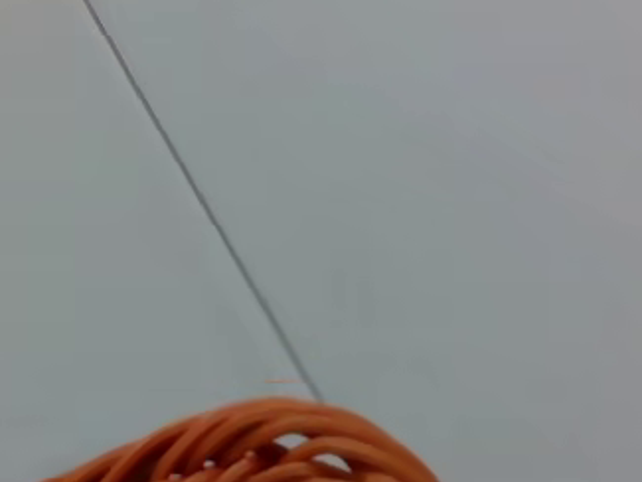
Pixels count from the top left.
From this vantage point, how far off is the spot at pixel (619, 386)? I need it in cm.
about 34.7 cm
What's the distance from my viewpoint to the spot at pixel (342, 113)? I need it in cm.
about 42.0 cm
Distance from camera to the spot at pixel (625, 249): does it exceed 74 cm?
no
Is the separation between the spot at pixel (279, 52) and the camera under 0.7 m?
yes
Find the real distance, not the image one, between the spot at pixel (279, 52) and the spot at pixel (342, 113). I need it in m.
about 0.040 m
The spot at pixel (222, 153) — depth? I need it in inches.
about 17.9 in
